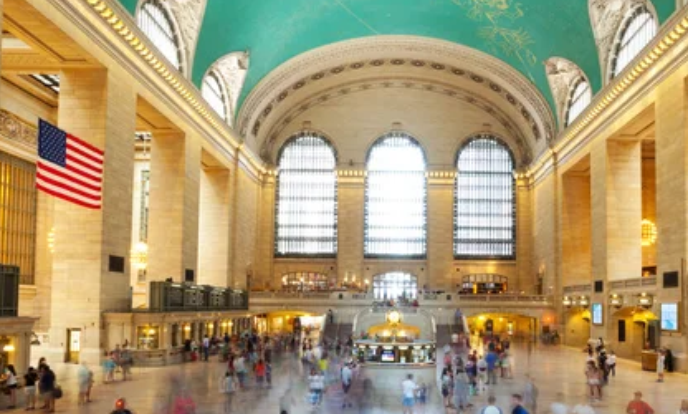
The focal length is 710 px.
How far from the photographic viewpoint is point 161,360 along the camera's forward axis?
2502cm

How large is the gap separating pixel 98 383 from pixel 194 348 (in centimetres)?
814

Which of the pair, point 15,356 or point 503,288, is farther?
point 503,288

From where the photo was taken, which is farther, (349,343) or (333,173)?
(333,173)

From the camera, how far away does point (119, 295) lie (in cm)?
2533

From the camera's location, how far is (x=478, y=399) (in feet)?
53.9

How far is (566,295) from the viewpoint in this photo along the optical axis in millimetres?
38470

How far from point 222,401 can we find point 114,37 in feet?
46.2

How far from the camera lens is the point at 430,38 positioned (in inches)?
1670

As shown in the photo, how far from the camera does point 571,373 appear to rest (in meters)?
22.5

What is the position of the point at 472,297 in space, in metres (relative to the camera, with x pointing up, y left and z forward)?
(-5.35, -7.61, 41.32)

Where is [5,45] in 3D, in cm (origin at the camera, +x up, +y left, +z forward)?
(541, 1135, 2504)

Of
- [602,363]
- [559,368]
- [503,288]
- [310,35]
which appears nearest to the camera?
[602,363]

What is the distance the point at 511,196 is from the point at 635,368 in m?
26.1

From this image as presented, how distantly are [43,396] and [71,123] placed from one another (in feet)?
41.1

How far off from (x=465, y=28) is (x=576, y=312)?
16926 millimetres

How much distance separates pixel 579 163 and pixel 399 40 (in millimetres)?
13370

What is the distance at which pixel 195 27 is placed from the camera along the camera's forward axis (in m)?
31.6

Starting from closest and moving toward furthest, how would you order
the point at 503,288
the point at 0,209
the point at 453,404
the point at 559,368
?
the point at 453,404 < the point at 559,368 < the point at 0,209 < the point at 503,288

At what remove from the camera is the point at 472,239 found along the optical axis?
5036 centimetres

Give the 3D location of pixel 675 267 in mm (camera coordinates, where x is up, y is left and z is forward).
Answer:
(-2088, -11523, 23742)

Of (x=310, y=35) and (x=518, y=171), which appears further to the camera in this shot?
(x=518, y=171)

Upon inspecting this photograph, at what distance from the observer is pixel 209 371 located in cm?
2303
